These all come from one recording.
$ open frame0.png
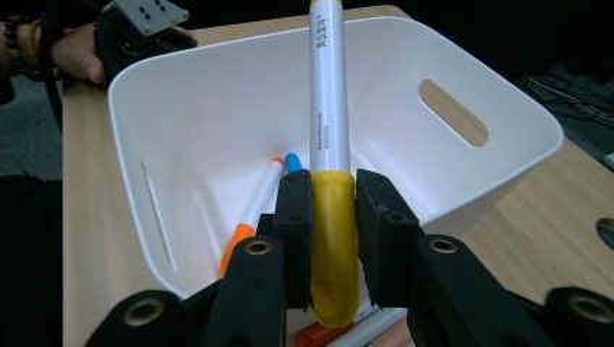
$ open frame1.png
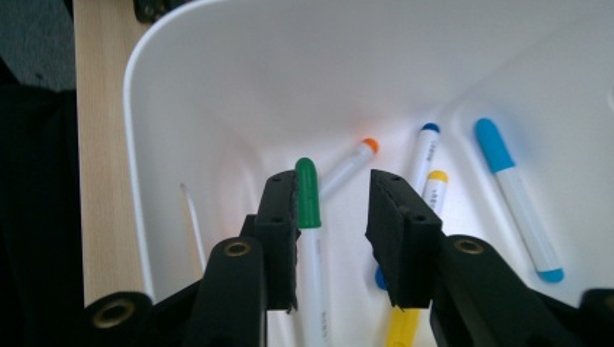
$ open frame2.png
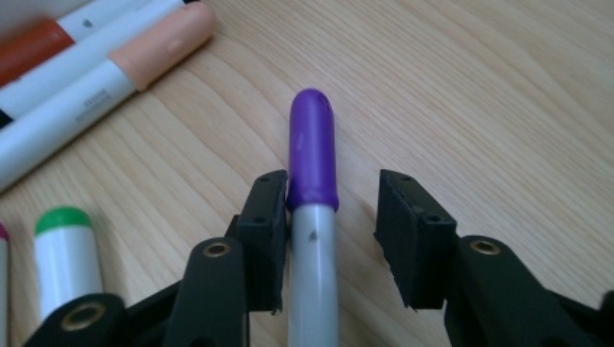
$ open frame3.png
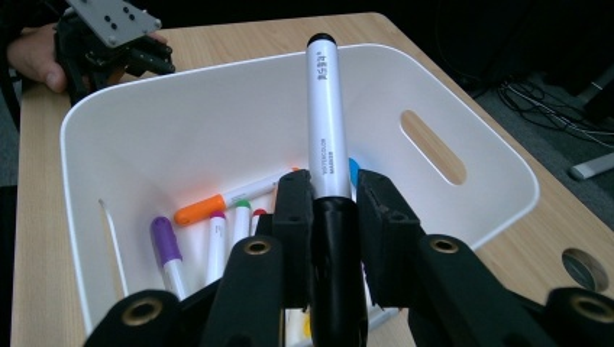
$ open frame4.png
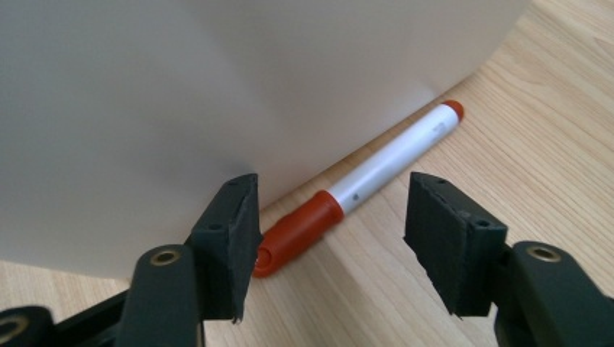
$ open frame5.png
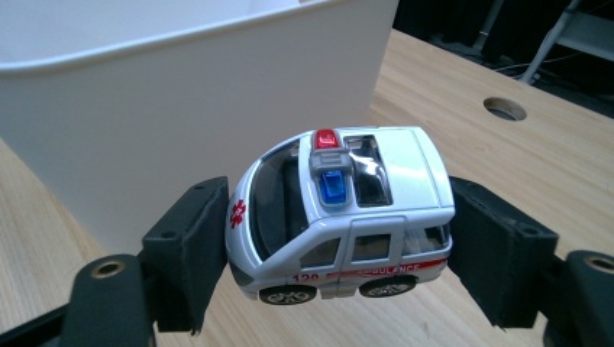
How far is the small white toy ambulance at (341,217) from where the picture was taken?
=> approximately 7.3 cm
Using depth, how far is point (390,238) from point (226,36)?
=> approximately 11.1 cm
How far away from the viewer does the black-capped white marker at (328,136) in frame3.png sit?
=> approximately 10.4 cm
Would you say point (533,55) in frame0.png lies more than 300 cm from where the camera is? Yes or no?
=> no
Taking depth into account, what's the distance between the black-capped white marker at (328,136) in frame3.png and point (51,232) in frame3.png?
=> approximately 29.8 cm
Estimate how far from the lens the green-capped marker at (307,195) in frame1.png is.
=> approximately 22.8 cm
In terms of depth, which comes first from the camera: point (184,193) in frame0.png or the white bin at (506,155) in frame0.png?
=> the white bin at (506,155) in frame0.png
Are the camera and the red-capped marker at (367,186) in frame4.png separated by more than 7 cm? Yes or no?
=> yes
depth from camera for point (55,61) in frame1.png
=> approximately 94.1 cm
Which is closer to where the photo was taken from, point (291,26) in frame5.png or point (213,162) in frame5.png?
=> point (291,26) in frame5.png
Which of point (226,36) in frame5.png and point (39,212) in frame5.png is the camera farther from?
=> point (39,212) in frame5.png
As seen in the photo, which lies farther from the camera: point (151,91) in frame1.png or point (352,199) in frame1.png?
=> point (352,199) in frame1.png
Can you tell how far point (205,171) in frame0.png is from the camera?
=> approximately 30.5 cm
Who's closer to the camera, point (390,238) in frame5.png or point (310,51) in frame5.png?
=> point (390,238) in frame5.png
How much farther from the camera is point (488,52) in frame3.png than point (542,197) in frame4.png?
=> 131.1 cm
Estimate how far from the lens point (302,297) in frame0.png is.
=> approximately 7.4 cm
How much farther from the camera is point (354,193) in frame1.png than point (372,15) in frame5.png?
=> 5.3 cm
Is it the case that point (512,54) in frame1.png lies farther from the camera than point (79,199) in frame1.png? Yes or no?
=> no
